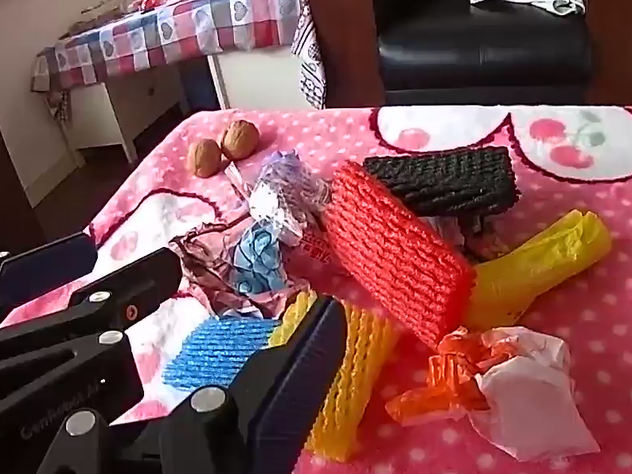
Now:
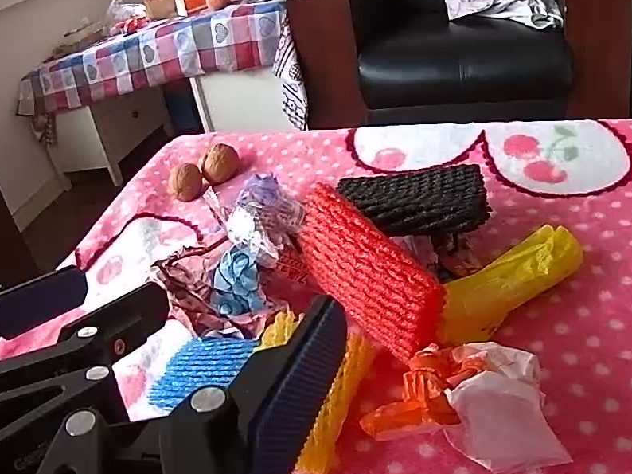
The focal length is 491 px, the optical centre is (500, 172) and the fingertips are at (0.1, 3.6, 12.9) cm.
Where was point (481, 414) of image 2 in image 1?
[510, 400]
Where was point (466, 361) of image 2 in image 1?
[496, 345]
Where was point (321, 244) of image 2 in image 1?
[347, 222]
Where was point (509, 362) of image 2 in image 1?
[540, 347]
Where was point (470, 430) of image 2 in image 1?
[497, 416]
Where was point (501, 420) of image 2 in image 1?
[530, 406]
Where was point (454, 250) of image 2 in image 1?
[480, 232]
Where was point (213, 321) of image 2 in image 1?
[232, 299]
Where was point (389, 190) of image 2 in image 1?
[416, 170]
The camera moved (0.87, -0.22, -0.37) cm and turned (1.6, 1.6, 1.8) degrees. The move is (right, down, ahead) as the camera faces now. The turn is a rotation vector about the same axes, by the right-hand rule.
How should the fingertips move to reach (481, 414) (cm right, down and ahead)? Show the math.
Same point in image 1: (510, 400)
Lens distortion: too large to triangulate
Depth ≈ 16.1 cm
Right of the camera ≈ -0.7 cm
Down from the camera ≈ 8.7 cm
From the fingertips = (right, down, depth) - fingertips = (-0.7, 8.7, 16.1) - (0.1, 3.6, 12.9) = (-0.8, 5.1, 3.2) cm
Between the fingers? no
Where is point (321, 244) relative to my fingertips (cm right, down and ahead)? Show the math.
Same point in image 1: (347, 222)
Lens distortion: too large to triangulate
Depth ≈ 22.8 cm
Right of the camera ≈ -8.8 cm
Down from the camera ≈ 3.5 cm
From the fingertips = (right, down, depth) - fingertips = (-8.8, 3.5, 22.8) - (0.1, 3.6, 12.9) = (-8.9, -0.1, 9.9) cm
Between the fingers? no
